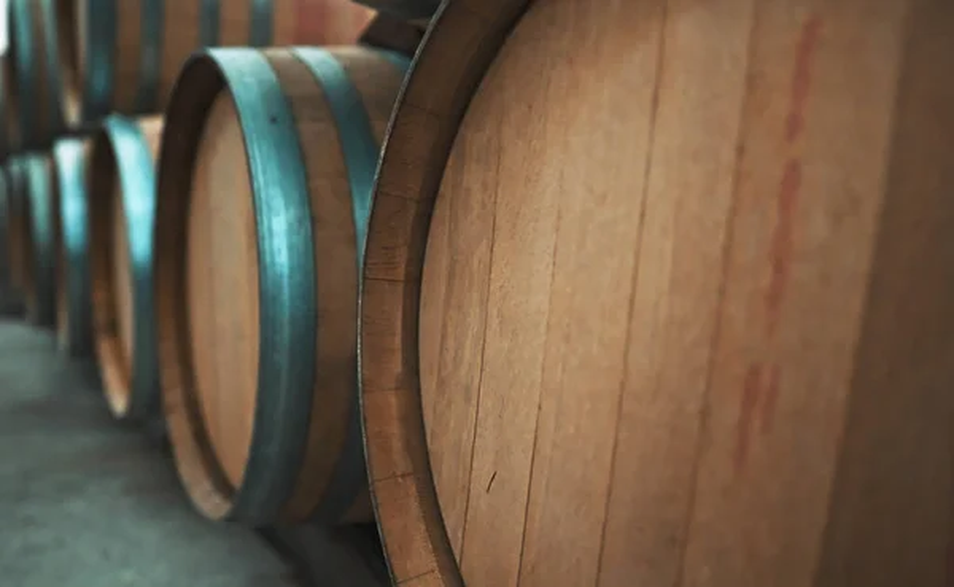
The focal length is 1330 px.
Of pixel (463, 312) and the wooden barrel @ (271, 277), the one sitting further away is the wooden barrel @ (271, 277).
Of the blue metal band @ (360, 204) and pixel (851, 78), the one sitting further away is the blue metal band @ (360, 204).
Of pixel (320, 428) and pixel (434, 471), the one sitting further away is pixel (320, 428).
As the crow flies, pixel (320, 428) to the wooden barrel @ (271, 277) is 0.21 meters.
